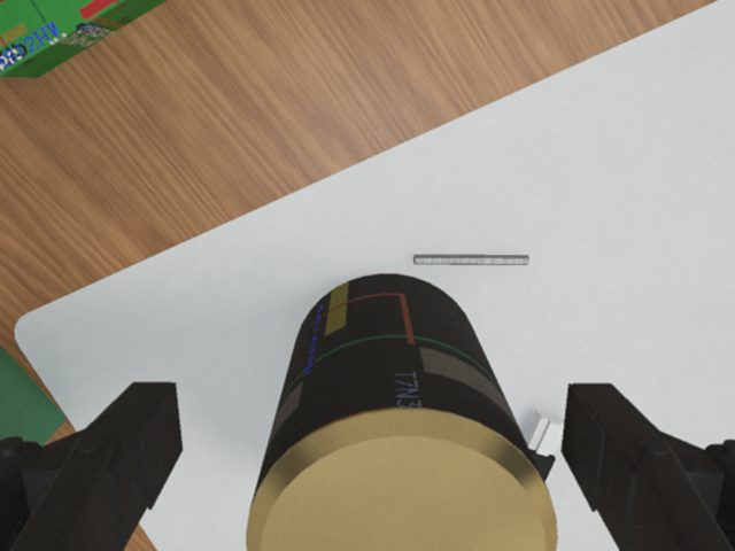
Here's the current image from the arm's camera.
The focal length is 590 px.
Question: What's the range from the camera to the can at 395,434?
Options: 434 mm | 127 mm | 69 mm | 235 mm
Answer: 127 mm

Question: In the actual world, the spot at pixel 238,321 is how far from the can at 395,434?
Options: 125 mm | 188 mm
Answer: 125 mm

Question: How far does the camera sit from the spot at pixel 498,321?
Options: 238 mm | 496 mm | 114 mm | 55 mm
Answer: 238 mm

